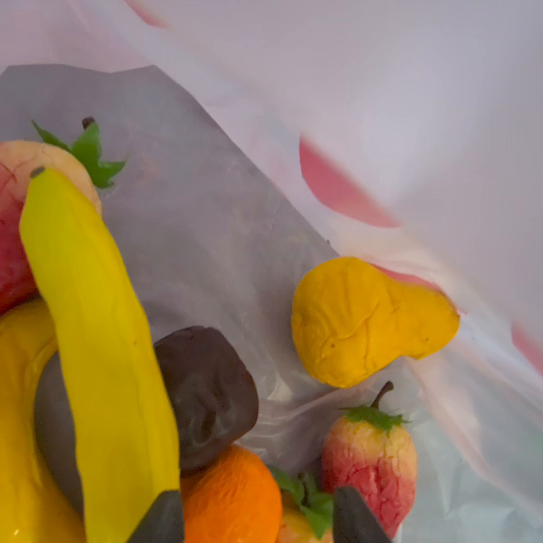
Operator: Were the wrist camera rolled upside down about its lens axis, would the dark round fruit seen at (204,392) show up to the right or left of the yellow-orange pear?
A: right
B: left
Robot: A: right
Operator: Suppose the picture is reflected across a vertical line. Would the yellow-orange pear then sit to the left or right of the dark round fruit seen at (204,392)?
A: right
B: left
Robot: B: left
